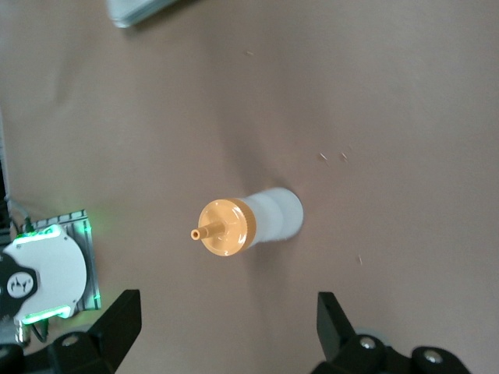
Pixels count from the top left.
gripper advance to level with the bottle (centimeters): 11.9
Cam view up-or-down from the gripper's centerline for the bottle: up
